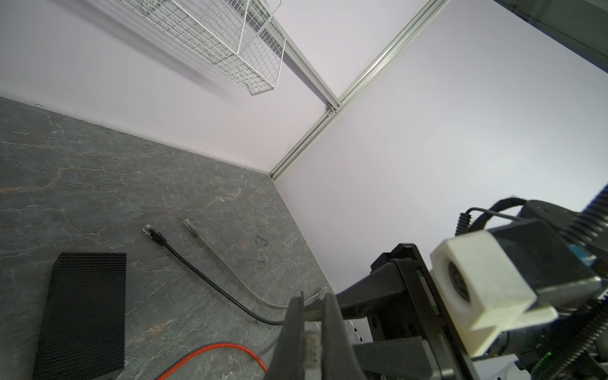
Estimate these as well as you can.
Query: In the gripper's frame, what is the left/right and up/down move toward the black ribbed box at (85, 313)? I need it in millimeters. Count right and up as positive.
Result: -254, -144
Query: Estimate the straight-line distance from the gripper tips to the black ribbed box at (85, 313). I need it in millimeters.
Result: 310
